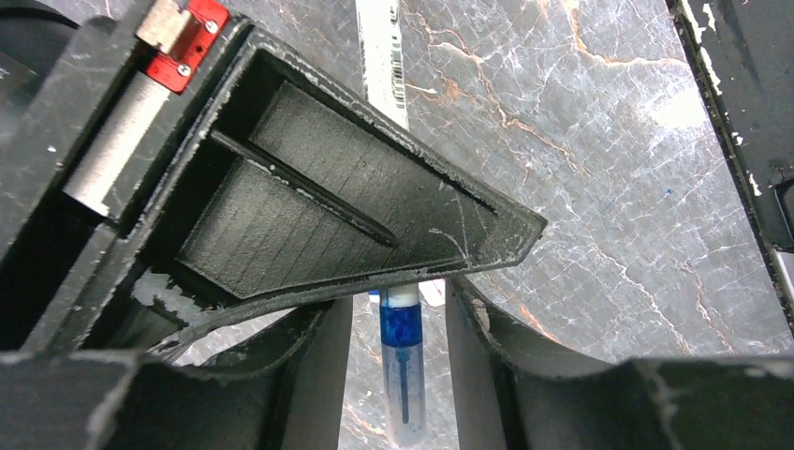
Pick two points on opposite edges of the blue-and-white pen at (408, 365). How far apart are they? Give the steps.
Physical size ≈ 1.3 cm
Edges: (383, 367), (423, 365)
Size in the image = √((423 − 383)² + (367 − 365)²) = 40 px
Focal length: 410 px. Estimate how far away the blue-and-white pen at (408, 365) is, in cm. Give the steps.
Depth = focal length × physical size / size in the image = 410 × 1.3 / 40 = 13.3 cm
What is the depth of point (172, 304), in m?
0.094
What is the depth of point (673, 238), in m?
0.279
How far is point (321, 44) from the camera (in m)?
0.321
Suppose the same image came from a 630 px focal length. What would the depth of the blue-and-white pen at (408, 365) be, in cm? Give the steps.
Depth = focal length × physical size / size in the image = 630 × 1.3 / 40 = 20.5 cm
